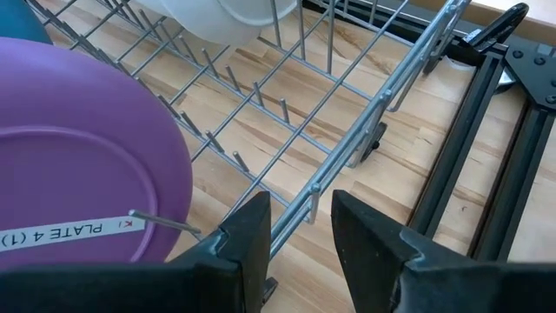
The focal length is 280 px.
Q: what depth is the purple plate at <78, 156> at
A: About 14.8 centimeters.
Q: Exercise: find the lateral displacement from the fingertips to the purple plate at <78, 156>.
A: Left by 11.6 centimeters.
